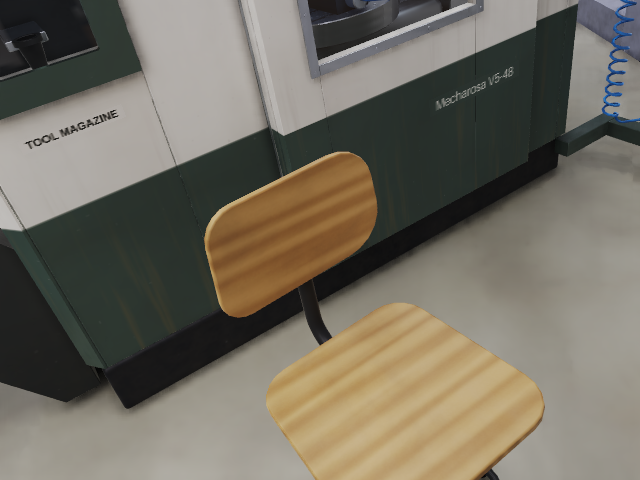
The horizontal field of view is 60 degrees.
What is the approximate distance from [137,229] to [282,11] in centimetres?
71.8

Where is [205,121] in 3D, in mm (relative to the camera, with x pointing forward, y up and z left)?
(1559, 331, 320)

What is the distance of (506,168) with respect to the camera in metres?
2.23

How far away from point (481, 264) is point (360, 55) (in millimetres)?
954

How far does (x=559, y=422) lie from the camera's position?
1.56 meters

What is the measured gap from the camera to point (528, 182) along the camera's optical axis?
2.49 meters

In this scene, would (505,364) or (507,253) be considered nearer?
(505,364)

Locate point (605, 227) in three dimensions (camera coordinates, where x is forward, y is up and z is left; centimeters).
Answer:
(218.4, 4.9, -111.6)

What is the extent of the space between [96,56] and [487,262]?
1.52 m

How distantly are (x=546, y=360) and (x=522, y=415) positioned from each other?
0.93 m

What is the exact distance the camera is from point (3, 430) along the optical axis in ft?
6.16

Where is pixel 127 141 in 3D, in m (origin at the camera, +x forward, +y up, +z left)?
(1.467, 0.259, 0.506)

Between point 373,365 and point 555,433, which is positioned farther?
point 555,433

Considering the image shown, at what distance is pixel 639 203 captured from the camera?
226.6cm

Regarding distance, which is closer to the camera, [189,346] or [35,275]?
[35,275]

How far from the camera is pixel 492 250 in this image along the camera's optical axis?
7.180 feet

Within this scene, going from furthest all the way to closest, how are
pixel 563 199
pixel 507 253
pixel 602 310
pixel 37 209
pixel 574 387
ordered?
pixel 563 199 → pixel 507 253 → pixel 602 310 → pixel 574 387 → pixel 37 209

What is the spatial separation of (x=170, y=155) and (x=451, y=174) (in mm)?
1042

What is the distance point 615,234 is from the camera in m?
2.14

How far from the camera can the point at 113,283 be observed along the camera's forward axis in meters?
1.63

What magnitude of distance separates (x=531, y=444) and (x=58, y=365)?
4.789 ft

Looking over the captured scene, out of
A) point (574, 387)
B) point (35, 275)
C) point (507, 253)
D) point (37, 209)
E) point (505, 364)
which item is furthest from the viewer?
point (507, 253)

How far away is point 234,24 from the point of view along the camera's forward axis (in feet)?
4.86
